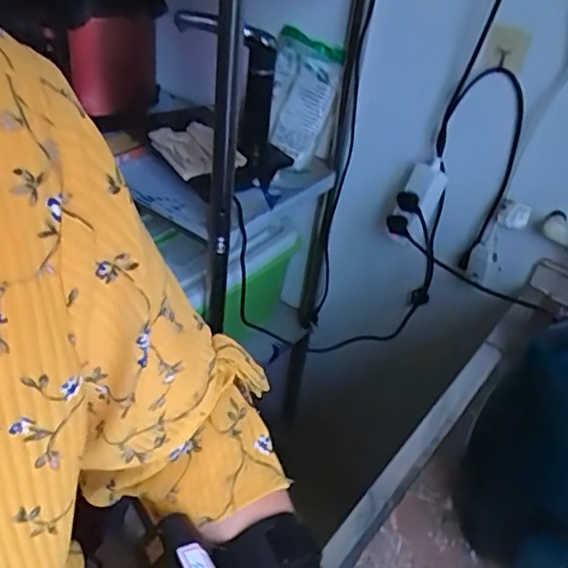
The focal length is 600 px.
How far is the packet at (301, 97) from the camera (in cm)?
102.2
